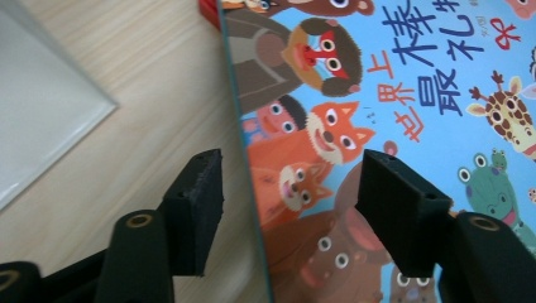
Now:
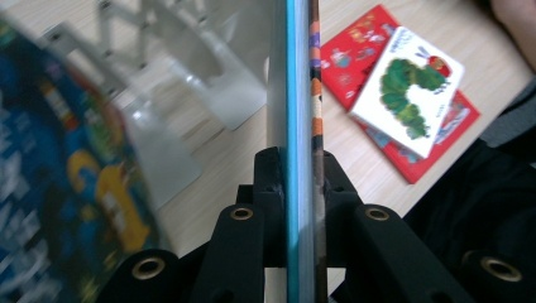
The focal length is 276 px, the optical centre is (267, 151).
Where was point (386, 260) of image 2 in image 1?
on the gripper
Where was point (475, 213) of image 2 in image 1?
out of view
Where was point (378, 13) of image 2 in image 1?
out of view
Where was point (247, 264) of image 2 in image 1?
on the gripper
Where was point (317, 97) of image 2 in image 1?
moved
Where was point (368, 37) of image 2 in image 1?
out of view
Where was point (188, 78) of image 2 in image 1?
out of view
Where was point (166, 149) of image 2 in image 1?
out of view
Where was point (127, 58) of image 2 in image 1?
out of view
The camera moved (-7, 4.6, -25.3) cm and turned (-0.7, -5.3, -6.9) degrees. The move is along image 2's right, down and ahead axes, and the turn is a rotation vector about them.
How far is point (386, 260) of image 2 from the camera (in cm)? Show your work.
In image 1: it moves with the camera, so can't triangulate
Depth by eye ≈ 5.6 cm
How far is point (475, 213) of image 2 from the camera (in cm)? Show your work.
In image 1: out of view, so can't triangulate
Depth by eye ≈ 45.6 cm
